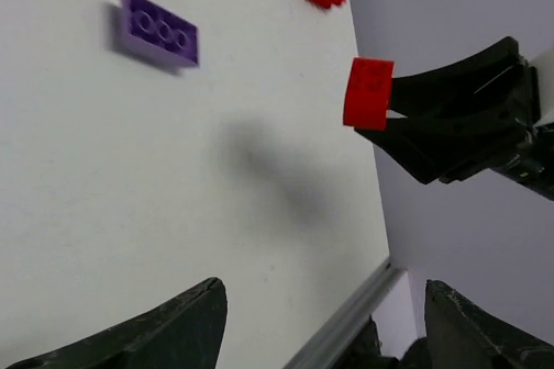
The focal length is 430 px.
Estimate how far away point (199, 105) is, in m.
0.36
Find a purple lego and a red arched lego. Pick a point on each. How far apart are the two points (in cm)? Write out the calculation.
Purple lego: at (153, 33), depth: about 29.9 cm
Red arched lego: at (367, 93), depth: about 31.6 cm
Gap in the image plane: about 15.6 cm
Depth gap = 31.6 - 29.9 = 1.7 cm
Straight-line distance = sqrt(gap in the image plane^2 + depth gap^2) = sqrt(15.6^2 + 1.7^2) = 15.7 cm
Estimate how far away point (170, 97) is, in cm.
33.4
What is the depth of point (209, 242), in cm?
36.9
